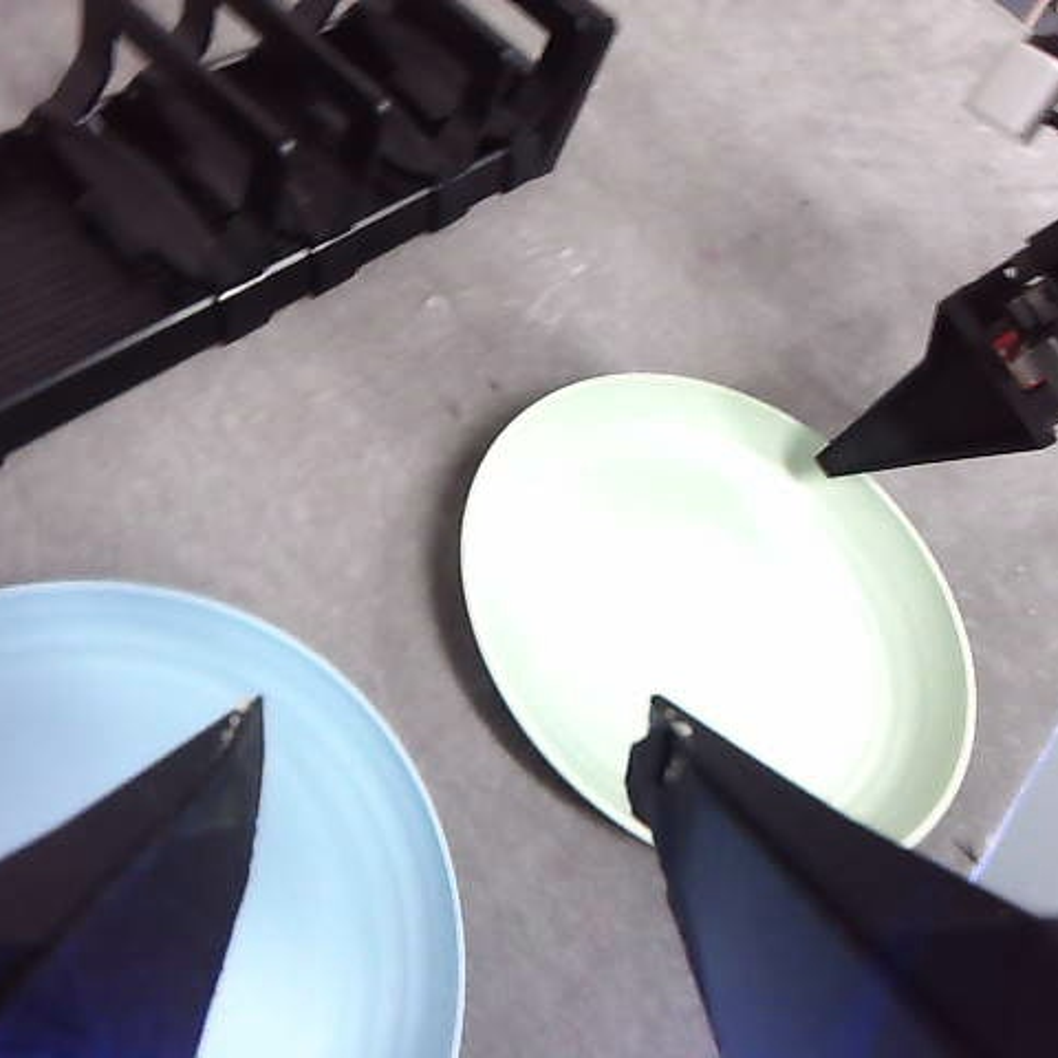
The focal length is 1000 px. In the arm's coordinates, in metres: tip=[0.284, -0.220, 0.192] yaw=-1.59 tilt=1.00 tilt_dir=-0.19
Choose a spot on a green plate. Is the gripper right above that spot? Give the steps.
Green plate: pixel (662, 541)
Going straight down, the gripper lands at: (293, 996)
Offset right in the image ≈ 0.128 m
Offset up in the image ≈ 0.169 m
Image right, in the arm's axes = (cos(yaw), sin(yaw)) = (cos(-1.59), sin(-1.59)) = (-0.019, -1.000)
Image up, in the arm's axes = (-sin(yaw), cos(yaw)) = (1.000, -0.019)
Move = offset right × image right + offset up × image up = 0.128 × (-0.019, -1.000) + 0.169 × (1.000, -0.019) = (0.167, -0.131) m
Target = tip + move = (0.284, -0.220) + (0.167, -0.131) = (0.451, -0.351) m
Distance to move = √(0.167² + (-0.131)²) = 0.212 m
Lined up (within 0.02 m)? 0.212 ≥ 0.02, so no
